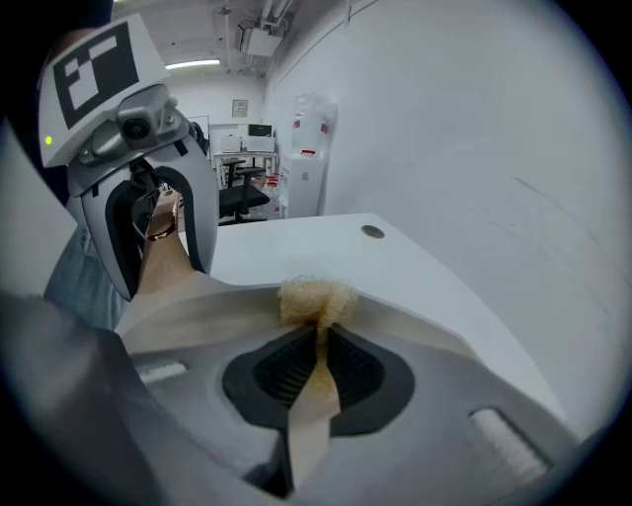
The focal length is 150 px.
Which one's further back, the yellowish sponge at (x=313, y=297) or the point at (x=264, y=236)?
the point at (x=264, y=236)
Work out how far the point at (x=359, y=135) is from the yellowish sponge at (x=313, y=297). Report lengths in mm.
1029 millimeters
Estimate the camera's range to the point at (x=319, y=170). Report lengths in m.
1.125 meters
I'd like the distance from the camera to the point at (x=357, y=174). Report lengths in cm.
86.0 centimeters
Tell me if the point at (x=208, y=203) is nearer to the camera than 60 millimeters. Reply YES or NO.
NO
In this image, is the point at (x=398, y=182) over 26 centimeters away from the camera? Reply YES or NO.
YES
